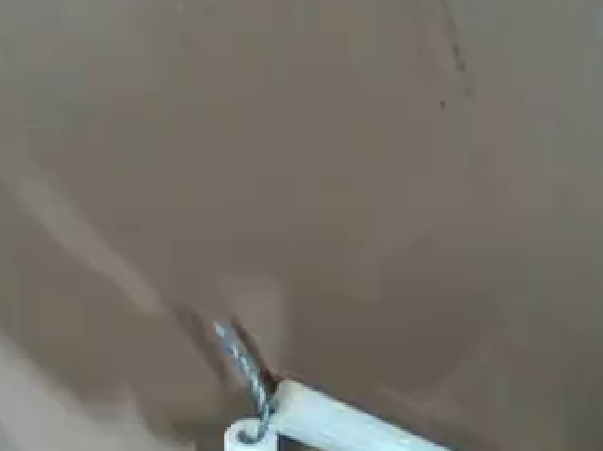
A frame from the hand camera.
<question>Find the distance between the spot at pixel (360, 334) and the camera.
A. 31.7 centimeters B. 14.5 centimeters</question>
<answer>B</answer>
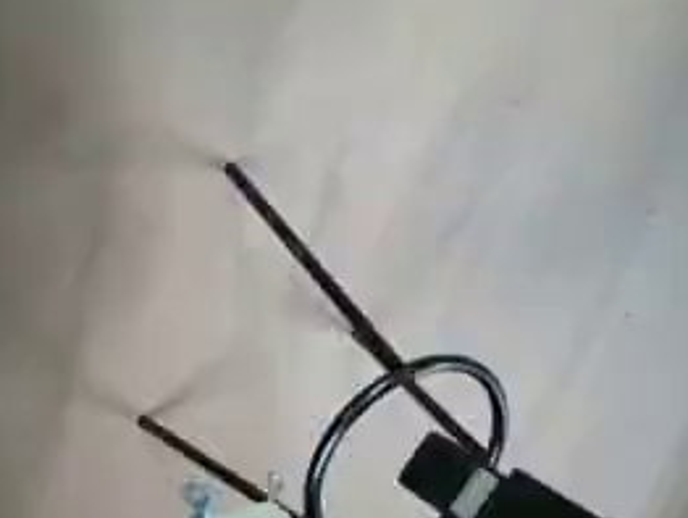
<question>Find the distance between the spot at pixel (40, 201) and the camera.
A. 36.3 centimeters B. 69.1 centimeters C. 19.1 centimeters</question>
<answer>A</answer>
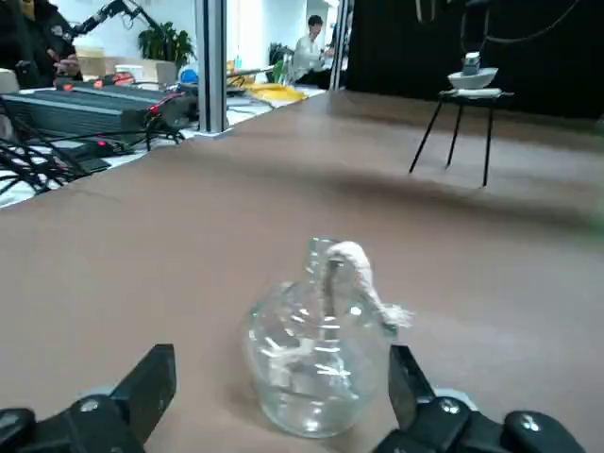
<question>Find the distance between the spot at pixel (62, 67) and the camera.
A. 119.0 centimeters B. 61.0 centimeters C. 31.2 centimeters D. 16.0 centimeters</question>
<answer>A</answer>
